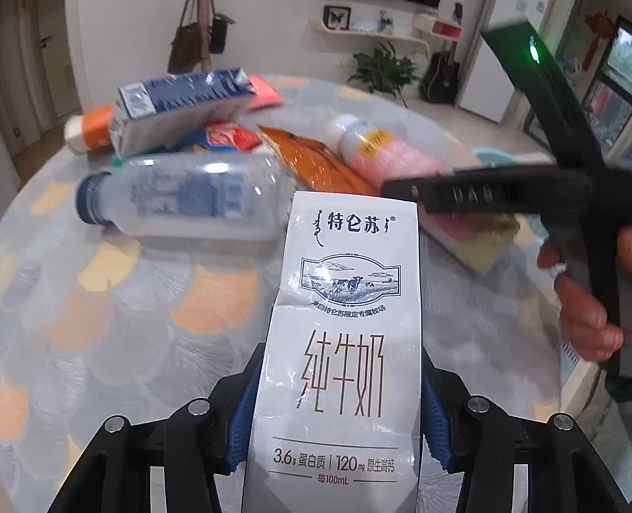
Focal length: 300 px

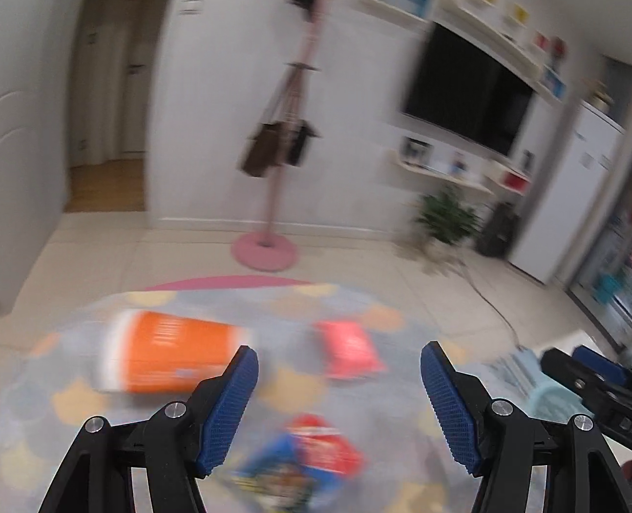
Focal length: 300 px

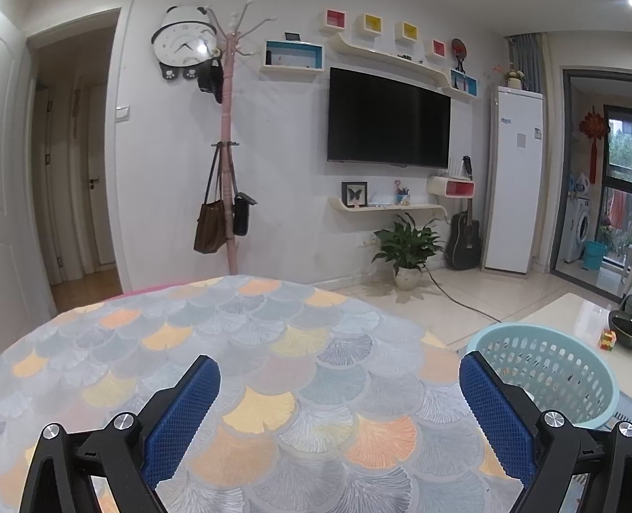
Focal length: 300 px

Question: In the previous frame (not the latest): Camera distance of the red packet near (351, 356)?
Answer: 27.0 cm.

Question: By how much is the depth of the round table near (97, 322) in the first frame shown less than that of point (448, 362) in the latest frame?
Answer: 8.8 cm.

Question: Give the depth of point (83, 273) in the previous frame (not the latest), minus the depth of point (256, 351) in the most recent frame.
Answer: 94.4 cm.

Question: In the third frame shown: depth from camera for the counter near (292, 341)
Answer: 29.0 cm.

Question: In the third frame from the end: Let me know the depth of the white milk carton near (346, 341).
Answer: 9.9 cm.

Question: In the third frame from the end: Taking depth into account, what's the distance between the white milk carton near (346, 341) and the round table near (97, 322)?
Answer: 16.7 cm.

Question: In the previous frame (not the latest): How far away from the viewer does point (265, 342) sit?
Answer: 28.9 cm.

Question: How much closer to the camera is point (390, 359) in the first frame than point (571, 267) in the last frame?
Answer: 240.7 cm.

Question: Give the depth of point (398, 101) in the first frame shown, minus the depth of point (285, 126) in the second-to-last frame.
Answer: 72.9 cm.

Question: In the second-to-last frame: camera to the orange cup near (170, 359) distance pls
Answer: 19.5 cm.

